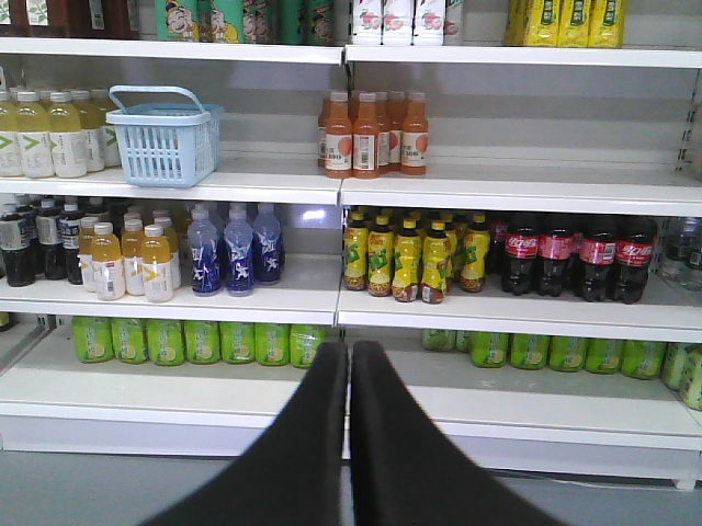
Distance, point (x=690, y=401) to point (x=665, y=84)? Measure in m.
My estimate is 0.80 m.

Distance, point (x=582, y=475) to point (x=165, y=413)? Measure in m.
My estimate is 1.03 m.

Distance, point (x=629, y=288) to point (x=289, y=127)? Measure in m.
My estimate is 0.96 m.

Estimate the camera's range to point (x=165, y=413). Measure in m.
It's 1.33 m away.

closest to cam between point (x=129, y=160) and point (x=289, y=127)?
Point (x=129, y=160).

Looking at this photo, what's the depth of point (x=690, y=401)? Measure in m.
The camera is 1.36 m from point (x=690, y=401).

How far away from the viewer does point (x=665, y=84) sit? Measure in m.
1.38 m, roughly.

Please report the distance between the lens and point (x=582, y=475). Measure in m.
Looks like 1.35 m.

